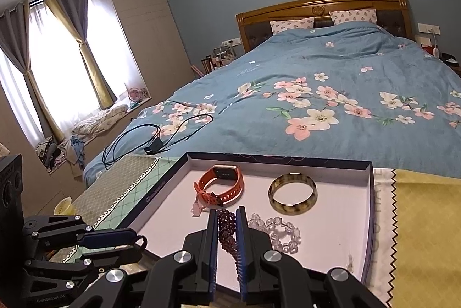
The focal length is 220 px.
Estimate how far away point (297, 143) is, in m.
0.47
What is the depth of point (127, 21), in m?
1.96
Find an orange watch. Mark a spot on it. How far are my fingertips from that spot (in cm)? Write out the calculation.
Where the fingertips would meet: pixel (226, 222), depth ≈ 12.9 cm
Orange watch: pixel (224, 173), depth ≈ 32.6 cm
Ahead = object depth − fingertip depth = 32.6 − 12.9 = 19.7 cm
Right of the fingertips ≈ -0.2 cm
Down from the fingertips ≈ -2.0 cm
Total distance = √(ahead² + right² + down²) = √(19.7² + (-0.2)² + (-2.0)²) = 19.8 cm
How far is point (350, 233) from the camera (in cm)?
19.5
